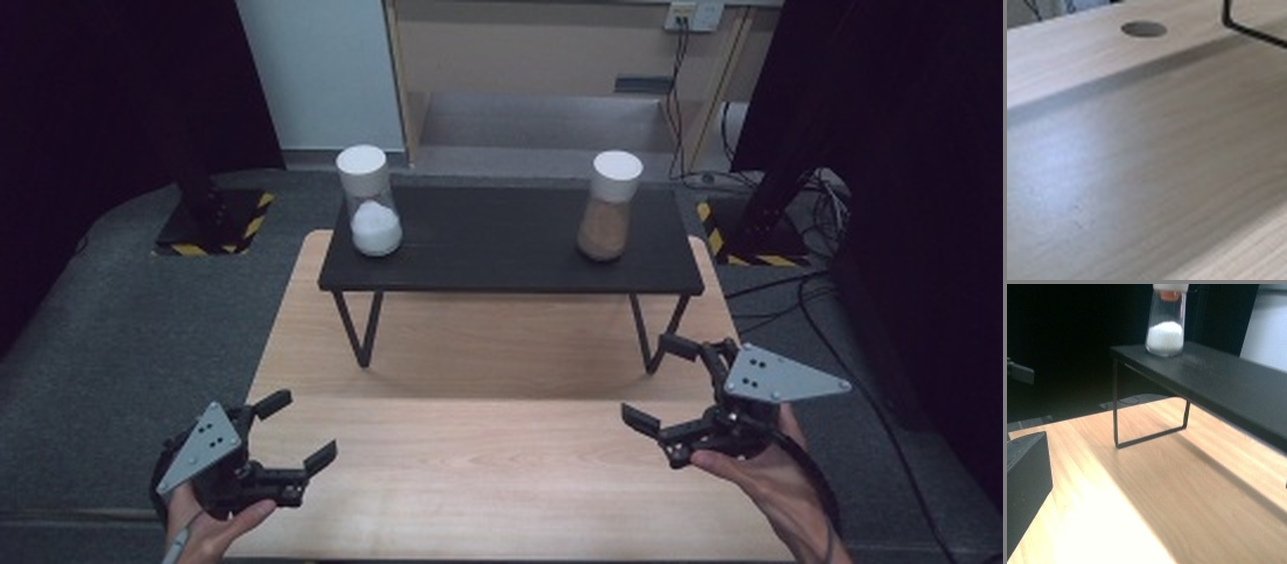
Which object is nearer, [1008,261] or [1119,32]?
[1008,261]

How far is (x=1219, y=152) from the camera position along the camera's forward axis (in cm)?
57.7

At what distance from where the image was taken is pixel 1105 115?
2.074 feet

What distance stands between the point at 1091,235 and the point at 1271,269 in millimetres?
132

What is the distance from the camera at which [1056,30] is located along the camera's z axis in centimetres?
84.8

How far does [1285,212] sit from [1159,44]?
0.380 metres

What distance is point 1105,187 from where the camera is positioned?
0.518 m

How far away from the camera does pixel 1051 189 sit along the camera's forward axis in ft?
1.675

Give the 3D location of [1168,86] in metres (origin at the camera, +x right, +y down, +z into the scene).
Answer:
(0.024, -0.059, 0.698)

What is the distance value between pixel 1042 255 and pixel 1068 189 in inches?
3.32

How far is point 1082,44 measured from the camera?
0.808 m

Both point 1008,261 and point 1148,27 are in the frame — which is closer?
point 1008,261

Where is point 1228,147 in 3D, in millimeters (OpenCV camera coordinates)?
(76, 7, 585)

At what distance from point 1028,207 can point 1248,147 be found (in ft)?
0.713

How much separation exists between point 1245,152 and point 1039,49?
12.96 inches

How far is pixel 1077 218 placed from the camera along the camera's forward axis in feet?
1.571

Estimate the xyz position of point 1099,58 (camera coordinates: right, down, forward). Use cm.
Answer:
(-5.8, -10.0, 76.4)

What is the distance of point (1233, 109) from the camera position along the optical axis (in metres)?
0.650

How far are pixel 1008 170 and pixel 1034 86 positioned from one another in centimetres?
17.3

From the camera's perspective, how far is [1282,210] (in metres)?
0.503
